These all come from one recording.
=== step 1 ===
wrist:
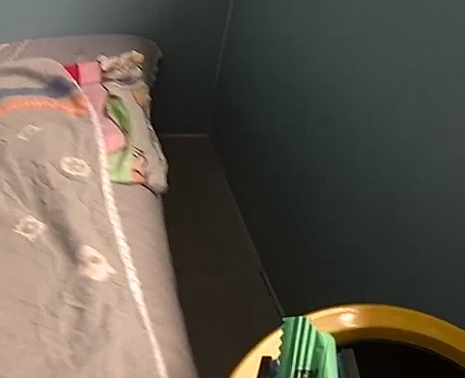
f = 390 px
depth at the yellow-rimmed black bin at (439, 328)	272 mm
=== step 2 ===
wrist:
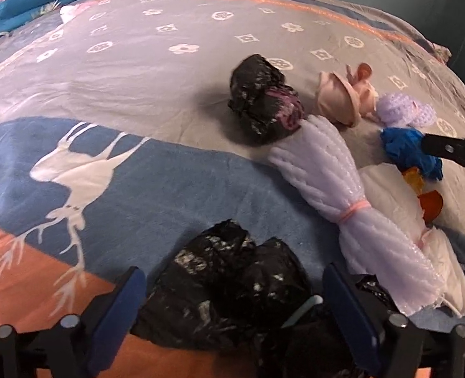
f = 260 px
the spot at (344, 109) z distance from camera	229 mm
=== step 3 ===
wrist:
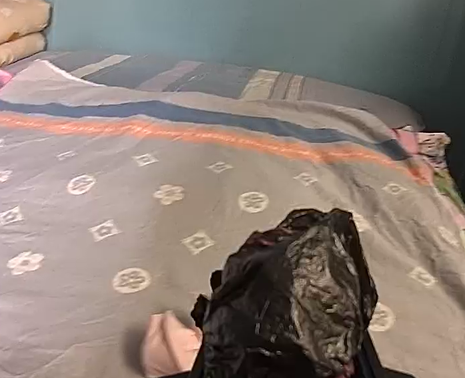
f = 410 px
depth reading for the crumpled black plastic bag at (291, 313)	83 mm
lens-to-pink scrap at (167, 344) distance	336 mm
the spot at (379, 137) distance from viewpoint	854 mm
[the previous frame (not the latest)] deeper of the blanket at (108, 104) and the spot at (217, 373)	the blanket at (108, 104)
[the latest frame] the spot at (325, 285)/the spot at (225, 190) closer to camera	the spot at (325, 285)
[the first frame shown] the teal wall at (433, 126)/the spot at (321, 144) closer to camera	the teal wall at (433, 126)
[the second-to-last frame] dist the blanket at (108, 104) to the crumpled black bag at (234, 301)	236 mm
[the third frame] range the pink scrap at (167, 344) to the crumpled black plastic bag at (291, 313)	283 mm
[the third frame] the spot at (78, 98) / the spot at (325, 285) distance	977 mm
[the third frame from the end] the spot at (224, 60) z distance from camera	1537 mm
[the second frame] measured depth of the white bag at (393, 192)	158 mm
